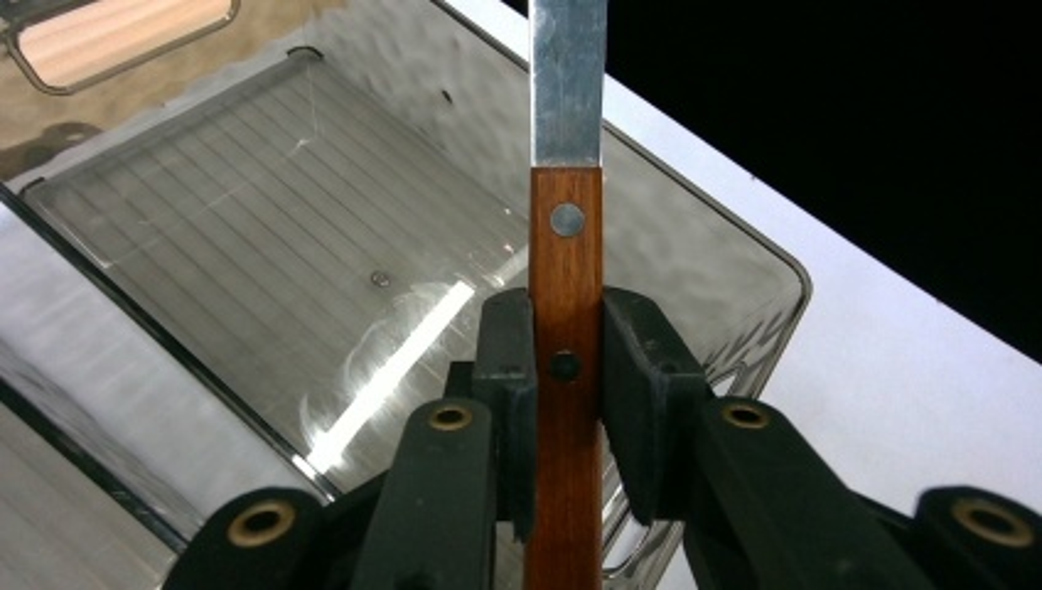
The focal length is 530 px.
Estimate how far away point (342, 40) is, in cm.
26.5
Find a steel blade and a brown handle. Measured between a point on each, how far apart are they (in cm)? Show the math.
Steel blade: at (566, 74), depth ~ 8.4 cm
Brown handle: at (566, 264), depth ~ 8.8 cm
Gap across the image ~ 3.0 cm
Depth gap = 8.8 - 8.4 = 0.4 cm
Distance = sqrt(gap across the image**2 + depth gap**2) = sqrt(3.0**2 + 0.4**2) = 3.0 cm
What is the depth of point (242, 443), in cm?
18.8
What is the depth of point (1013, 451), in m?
0.263
